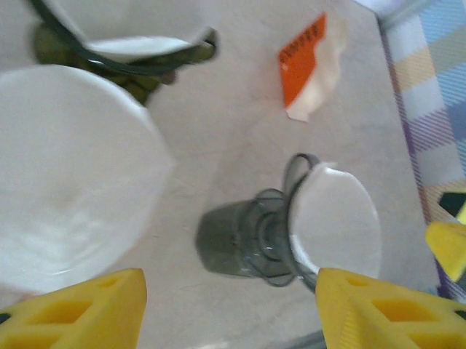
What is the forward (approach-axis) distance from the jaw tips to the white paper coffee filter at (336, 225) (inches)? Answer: 4.4in
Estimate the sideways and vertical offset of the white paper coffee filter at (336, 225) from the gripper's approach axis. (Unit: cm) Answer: right by 8.2cm, down by 5.9cm
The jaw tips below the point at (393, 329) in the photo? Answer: no
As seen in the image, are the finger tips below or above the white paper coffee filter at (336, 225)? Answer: below
